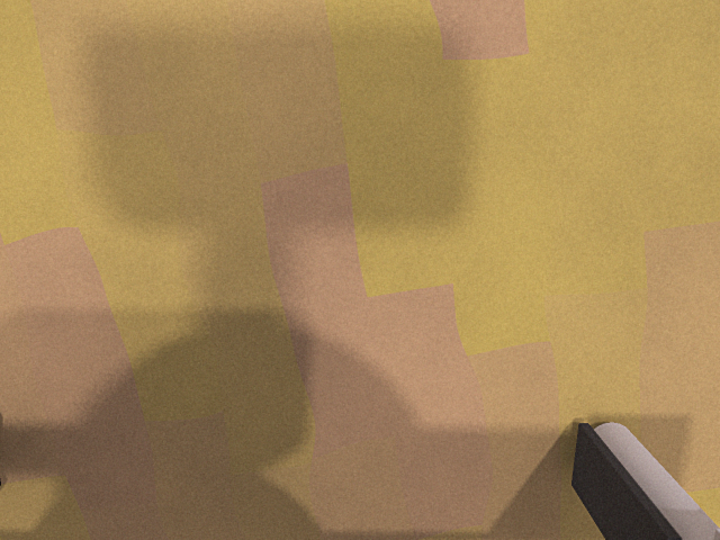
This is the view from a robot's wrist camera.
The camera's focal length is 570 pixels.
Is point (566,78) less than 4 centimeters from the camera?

no

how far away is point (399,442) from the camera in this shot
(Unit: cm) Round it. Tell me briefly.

About 11 centimeters from the camera.

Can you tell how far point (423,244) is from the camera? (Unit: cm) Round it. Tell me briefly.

Around 10 centimeters.

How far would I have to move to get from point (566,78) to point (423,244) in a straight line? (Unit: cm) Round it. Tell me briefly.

Somewhere around 4 centimeters.

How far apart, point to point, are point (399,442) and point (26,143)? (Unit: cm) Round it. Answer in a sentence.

That's roughly 9 centimeters.

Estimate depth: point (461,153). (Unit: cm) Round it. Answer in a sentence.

I'd estimate 10 centimeters.

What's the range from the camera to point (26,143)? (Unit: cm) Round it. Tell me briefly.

Maybe 10 centimeters.

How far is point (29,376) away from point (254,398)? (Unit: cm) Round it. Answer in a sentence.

They're about 4 centimeters apart.

